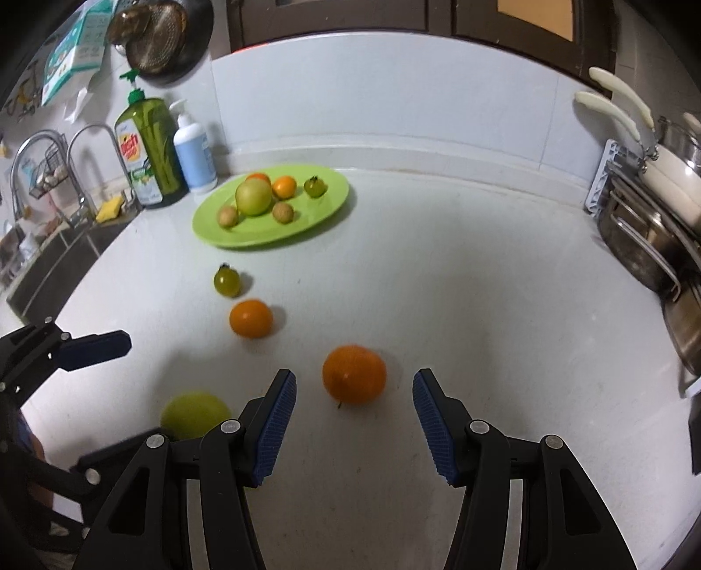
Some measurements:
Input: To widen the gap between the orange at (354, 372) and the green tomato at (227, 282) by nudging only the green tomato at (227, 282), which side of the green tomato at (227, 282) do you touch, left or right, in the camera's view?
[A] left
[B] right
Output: B
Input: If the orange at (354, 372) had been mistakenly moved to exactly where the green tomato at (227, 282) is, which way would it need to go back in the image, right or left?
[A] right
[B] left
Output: A
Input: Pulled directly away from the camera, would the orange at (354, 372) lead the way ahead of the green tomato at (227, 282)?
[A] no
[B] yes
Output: A
